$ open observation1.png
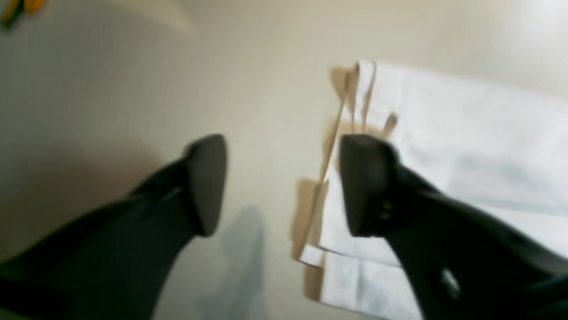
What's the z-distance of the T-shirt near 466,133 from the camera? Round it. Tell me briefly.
The depth of the T-shirt near 466,133 is 9 inches.
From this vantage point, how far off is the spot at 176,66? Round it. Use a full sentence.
The distance from the camera to the spot at 176,66 is 10 inches.
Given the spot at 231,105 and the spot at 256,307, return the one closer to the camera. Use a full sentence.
Depth-wise, of the spot at 231,105 and the spot at 256,307, the nearer is the spot at 256,307.
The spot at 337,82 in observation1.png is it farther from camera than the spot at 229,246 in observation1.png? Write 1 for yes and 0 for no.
1
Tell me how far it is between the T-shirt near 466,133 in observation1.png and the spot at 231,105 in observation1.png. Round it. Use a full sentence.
The straight-line distance between the T-shirt near 466,133 in observation1.png and the spot at 231,105 in observation1.png is 9 inches.
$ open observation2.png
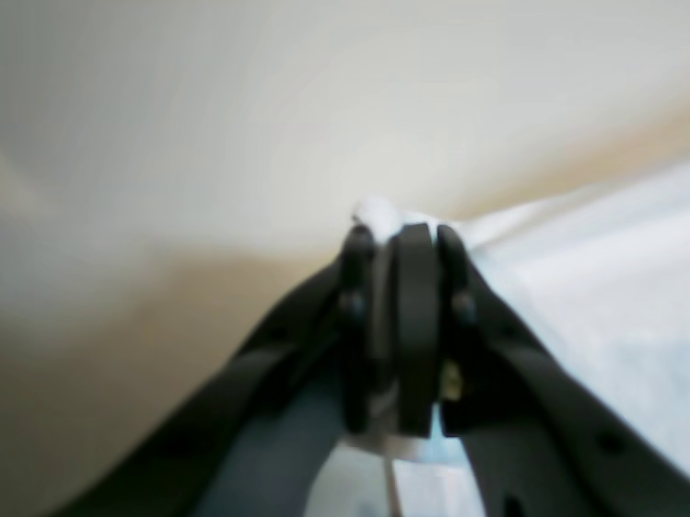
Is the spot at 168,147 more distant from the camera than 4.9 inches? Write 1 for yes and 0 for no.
1
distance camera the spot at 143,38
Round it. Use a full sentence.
In this image, the depth of the spot at 143,38 is roughly 9 inches.
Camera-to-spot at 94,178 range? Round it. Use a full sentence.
The z-distance from the camera to the spot at 94,178 is 9 inches.
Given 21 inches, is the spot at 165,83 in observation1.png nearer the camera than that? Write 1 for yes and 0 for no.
1
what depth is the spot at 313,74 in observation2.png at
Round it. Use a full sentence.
The scene depth at the spot at 313,74 in observation2.png is 8 inches.
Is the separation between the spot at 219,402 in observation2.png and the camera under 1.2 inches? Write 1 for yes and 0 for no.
0
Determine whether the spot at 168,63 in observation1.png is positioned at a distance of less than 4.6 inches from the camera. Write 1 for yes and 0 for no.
0
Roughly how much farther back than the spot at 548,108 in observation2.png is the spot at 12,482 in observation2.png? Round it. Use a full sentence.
The spot at 12,482 in observation2.png sits deeper in the scene than the spot at 548,108 in observation2.png, by 3 inches.
